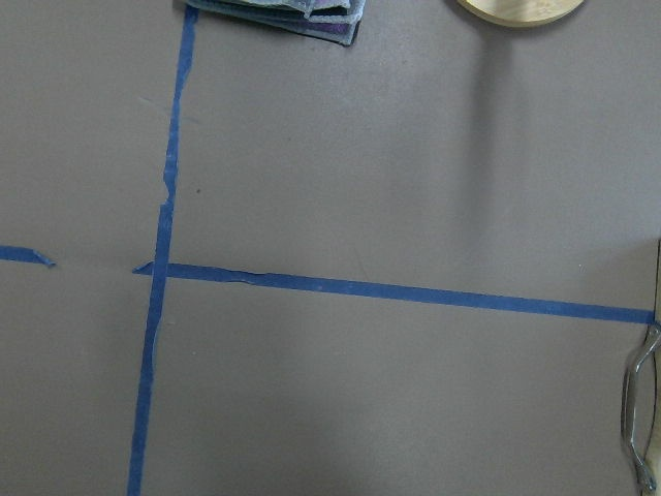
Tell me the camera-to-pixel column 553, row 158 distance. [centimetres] 34.3
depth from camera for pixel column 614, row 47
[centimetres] 34.6
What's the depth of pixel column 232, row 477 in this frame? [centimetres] 33.3
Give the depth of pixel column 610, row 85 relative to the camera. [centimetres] 34.5
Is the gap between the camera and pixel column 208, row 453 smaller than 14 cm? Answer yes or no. no
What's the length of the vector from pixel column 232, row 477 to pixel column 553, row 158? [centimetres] 32.0
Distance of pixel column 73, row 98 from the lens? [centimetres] 33.9
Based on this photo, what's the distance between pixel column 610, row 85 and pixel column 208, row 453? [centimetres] 39.0
